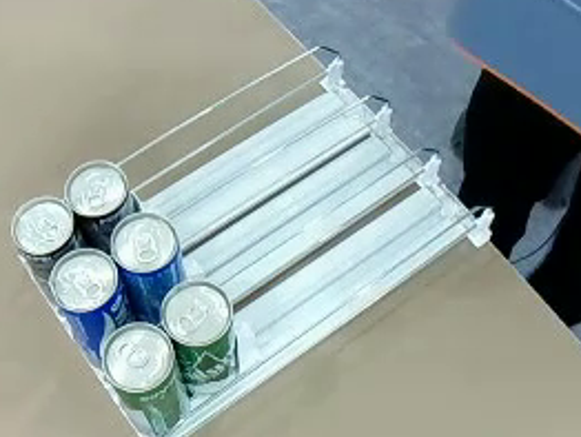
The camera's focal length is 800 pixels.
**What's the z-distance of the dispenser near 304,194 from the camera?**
0.779m

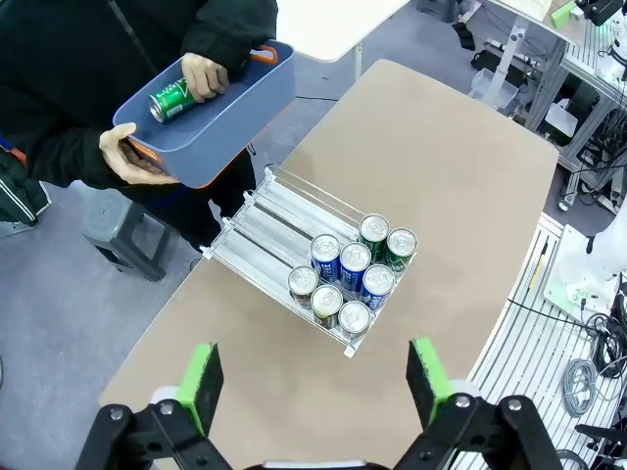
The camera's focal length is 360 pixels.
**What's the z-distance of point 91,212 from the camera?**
1.374m

